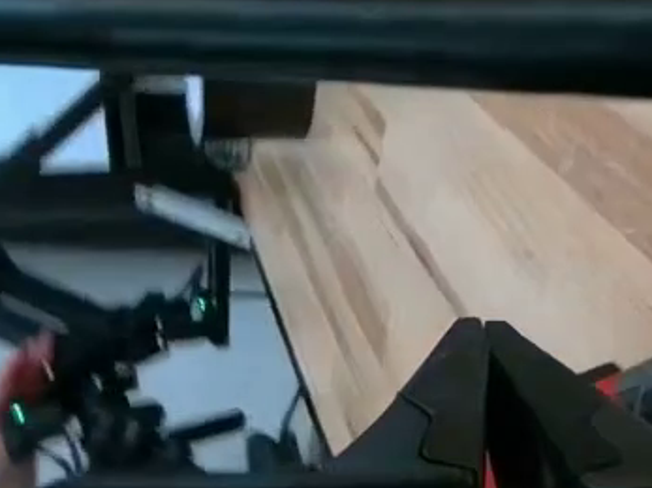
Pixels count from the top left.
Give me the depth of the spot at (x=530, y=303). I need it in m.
Approx. 0.208 meters
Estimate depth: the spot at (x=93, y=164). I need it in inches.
Approx. 28.1 inches
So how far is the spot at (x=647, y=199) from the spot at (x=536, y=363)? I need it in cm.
Approx. 9.7 centimeters
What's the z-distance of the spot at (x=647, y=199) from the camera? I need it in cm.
Approx. 15.3 centimeters
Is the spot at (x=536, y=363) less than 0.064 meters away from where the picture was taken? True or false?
False
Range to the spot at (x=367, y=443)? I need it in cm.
Approx. 6.3 centimeters
